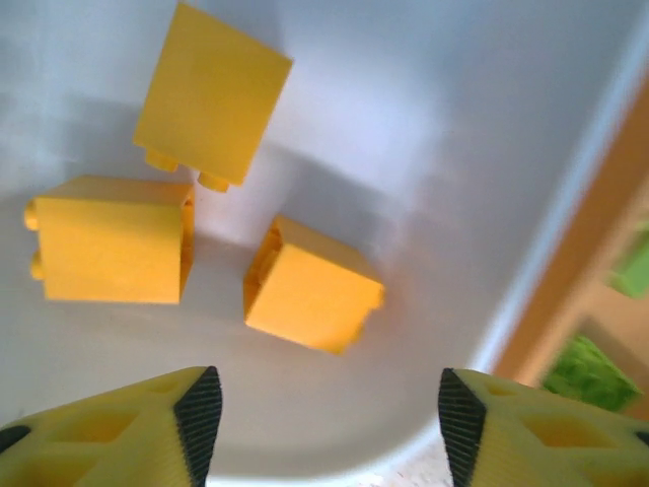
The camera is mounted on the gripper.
Question: Looking at a transparency of this image from the side where it reads correctly, is the orange tub at (563, 295) to the left or right?
A. right
B. left
Answer: A

Question: Splitting the photo down the middle, which half would be wrong to throw away if the part of the white tub at (427, 122) is needed, left or right?
A. left
B. right
Answer: B

